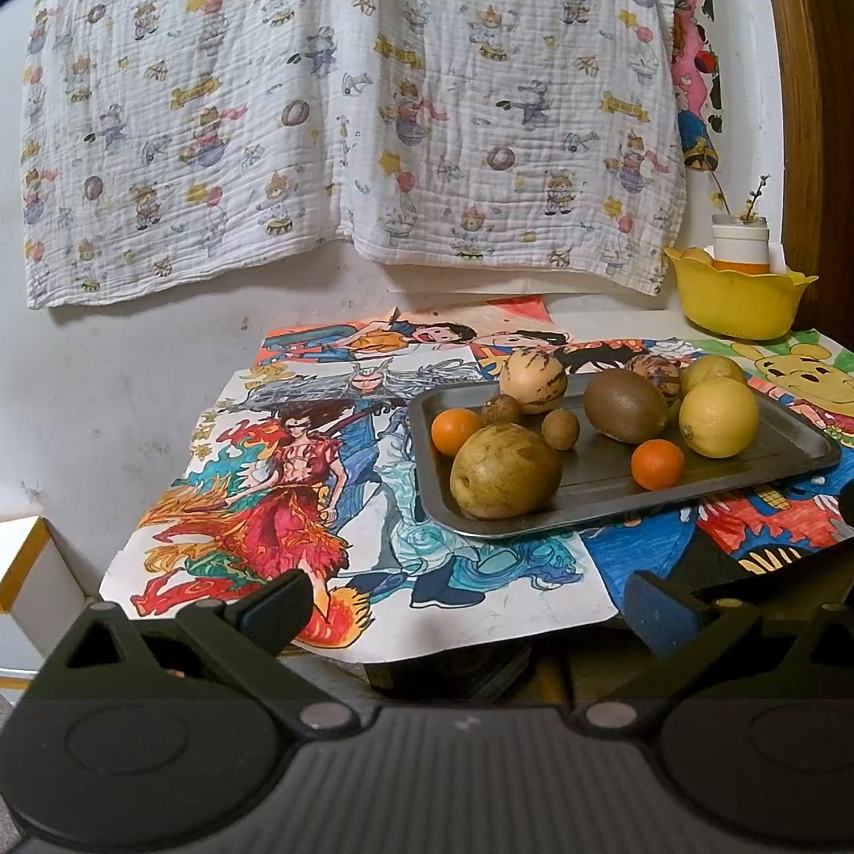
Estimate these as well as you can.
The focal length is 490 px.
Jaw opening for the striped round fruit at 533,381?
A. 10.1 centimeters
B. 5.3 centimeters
B
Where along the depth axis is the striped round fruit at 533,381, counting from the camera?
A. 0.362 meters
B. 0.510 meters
A
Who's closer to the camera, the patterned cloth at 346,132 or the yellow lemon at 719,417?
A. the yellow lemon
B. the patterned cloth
A
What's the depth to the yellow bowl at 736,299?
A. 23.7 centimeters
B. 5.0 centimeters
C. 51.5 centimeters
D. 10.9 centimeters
C
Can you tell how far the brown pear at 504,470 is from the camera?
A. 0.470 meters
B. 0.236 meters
B
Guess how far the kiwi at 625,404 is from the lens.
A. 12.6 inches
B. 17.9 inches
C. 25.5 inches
A
